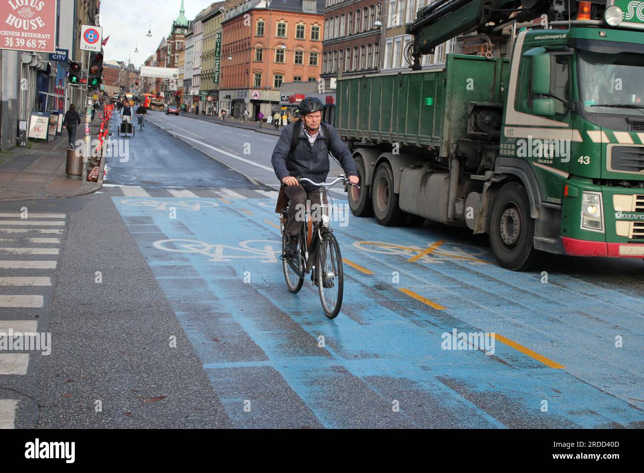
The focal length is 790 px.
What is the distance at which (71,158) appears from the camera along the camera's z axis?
20641mm

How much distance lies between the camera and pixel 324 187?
7.84m

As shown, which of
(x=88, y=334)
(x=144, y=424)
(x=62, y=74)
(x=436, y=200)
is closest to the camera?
(x=144, y=424)

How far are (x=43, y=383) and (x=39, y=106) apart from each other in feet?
132

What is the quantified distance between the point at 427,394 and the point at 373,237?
7915mm

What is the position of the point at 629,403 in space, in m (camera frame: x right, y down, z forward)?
(2.07, 1.13, 5.29)

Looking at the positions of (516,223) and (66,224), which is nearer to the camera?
(516,223)

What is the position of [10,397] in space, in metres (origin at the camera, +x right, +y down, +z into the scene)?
(-1.95, 1.01, 4.93)

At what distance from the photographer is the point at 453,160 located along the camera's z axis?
39.8 feet

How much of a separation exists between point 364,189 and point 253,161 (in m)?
16.5

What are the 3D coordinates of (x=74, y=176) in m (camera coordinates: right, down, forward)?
(-6.54, -1.58, 20.77)

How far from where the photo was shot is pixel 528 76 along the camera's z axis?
10234 millimetres

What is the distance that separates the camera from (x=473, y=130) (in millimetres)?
11789

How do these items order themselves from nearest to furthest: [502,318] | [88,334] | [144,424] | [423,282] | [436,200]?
[144,424], [88,334], [502,318], [423,282], [436,200]

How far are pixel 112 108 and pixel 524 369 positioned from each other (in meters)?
33.9

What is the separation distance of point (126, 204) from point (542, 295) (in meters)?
9.77

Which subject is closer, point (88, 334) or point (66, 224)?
point (88, 334)

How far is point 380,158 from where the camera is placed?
15.1 metres

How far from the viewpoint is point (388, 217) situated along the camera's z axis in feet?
47.7

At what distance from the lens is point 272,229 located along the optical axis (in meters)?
13.4

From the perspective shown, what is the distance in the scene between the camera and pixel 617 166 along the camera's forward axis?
30.3 ft

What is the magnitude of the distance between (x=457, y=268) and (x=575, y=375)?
4.58m

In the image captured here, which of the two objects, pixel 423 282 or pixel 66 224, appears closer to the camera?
pixel 423 282
